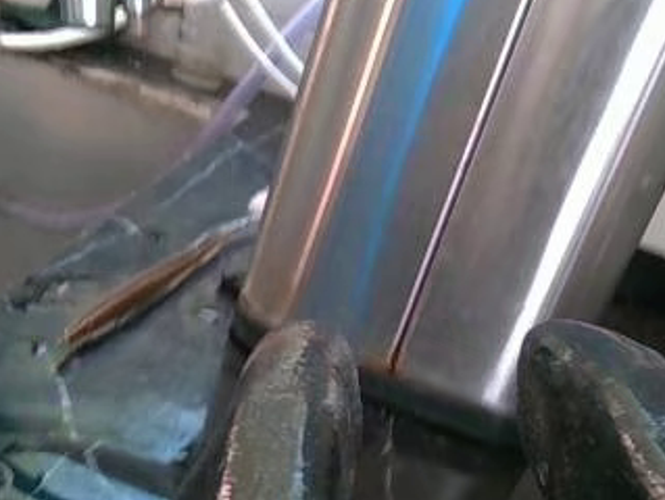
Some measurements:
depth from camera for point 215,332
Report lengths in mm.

about 269 mm

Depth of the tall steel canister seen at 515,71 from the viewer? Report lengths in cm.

about 21.7 cm

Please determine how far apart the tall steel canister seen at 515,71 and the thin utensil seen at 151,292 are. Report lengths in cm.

about 13.6 cm

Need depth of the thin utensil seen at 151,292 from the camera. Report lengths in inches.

about 10.8 in

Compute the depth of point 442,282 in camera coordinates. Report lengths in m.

about 0.242 m

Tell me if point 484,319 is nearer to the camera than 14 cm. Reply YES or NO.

NO

